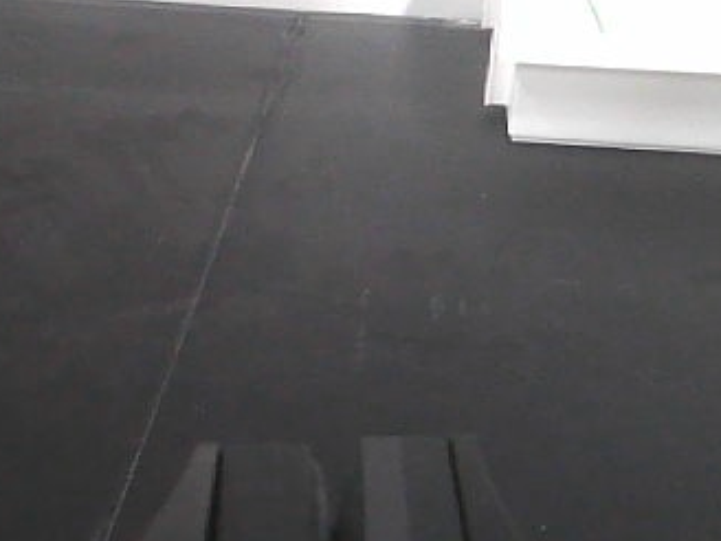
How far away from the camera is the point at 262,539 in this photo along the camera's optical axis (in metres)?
0.097

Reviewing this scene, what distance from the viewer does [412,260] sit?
18.78 inches

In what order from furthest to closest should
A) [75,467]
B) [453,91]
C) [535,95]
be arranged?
[453,91]
[535,95]
[75,467]

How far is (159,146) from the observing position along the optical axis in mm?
568

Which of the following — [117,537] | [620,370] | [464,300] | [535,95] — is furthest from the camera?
[535,95]

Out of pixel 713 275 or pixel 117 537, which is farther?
pixel 713 275

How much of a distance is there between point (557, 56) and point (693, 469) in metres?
0.243

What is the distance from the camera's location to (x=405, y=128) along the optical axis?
59.8cm

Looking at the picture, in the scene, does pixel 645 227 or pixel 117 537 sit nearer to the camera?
pixel 117 537

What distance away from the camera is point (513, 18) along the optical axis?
55.0 cm

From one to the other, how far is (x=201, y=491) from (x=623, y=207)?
450mm

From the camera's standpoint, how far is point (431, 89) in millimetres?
647

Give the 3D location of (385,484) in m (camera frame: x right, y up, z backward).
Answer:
(0.002, -0.020, -0.103)

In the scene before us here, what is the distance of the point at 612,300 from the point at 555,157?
0.452 ft

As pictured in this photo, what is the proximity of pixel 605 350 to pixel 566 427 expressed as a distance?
0.052 m

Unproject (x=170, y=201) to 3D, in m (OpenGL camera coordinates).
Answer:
(-0.091, 0.033, -0.515)

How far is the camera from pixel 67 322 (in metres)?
0.426

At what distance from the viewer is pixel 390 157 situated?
567 millimetres

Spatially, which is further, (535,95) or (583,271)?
(535,95)

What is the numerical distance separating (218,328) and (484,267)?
123 millimetres

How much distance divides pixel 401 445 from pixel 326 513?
0.012 metres

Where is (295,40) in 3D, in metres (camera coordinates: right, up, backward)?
(-0.042, 0.152, -0.710)

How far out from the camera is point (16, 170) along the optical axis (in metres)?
0.536
